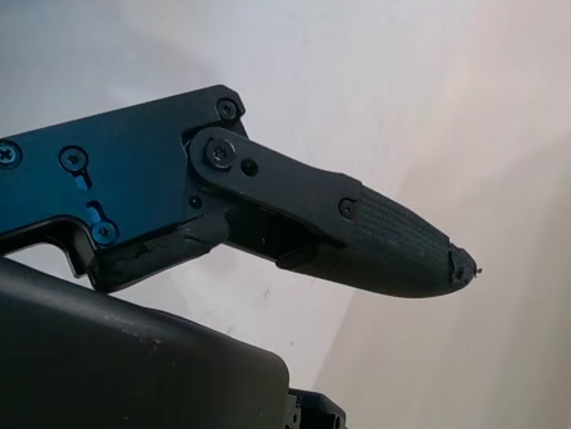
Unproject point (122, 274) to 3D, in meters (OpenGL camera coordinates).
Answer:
(-0.026, -0.009, -0.077)

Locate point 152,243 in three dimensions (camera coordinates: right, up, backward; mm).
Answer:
(-21, -5, -79)

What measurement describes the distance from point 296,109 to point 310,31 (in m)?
0.058

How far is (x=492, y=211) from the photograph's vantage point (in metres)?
0.630

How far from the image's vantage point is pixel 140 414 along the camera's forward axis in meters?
0.063

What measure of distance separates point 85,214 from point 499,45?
0.735 metres

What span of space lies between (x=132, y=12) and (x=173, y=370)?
0.727 feet

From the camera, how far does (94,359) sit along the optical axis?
60 millimetres

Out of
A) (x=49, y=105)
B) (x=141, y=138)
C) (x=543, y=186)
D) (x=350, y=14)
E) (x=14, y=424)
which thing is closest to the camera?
(x=14, y=424)

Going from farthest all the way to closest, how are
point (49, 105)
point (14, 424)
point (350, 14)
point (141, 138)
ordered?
point (350, 14) > point (49, 105) > point (141, 138) > point (14, 424)

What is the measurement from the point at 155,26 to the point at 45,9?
0.062 meters

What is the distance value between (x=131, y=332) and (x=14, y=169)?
29 millimetres

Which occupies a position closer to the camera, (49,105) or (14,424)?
(14,424)

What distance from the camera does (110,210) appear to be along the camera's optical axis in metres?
0.075

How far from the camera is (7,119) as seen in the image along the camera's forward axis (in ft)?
0.661

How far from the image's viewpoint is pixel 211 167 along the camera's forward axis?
8.3cm

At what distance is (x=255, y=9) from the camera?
322 mm

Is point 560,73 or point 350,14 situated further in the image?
point 560,73

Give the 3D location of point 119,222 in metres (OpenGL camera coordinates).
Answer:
(-0.025, -0.001, -0.076)

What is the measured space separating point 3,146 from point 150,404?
0.136 feet

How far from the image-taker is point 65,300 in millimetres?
60

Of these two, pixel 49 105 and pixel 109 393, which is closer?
pixel 109 393

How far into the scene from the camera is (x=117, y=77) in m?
0.243
